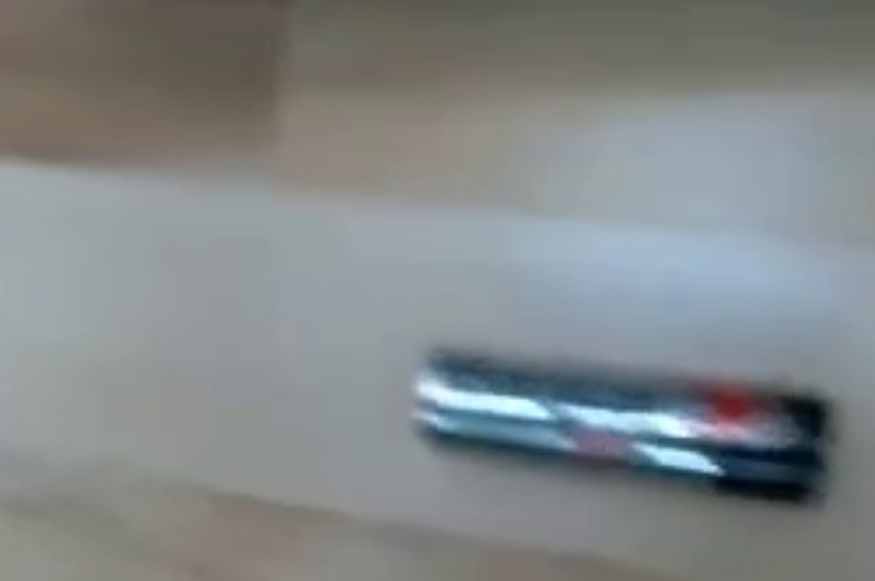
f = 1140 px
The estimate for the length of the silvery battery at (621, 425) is 5 cm.
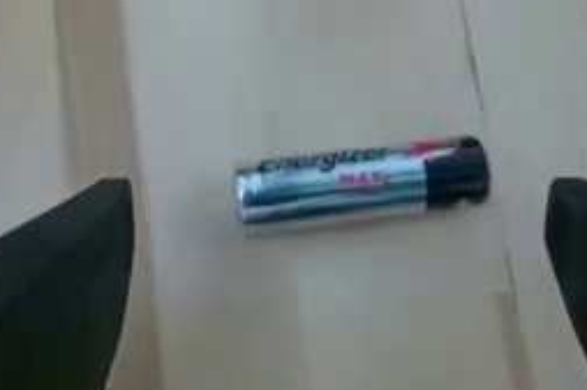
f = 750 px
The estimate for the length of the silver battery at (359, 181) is 5 cm.
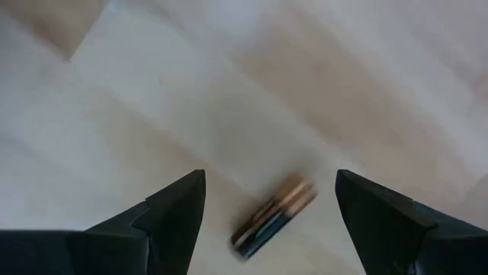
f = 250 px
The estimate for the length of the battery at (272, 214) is 5 cm.
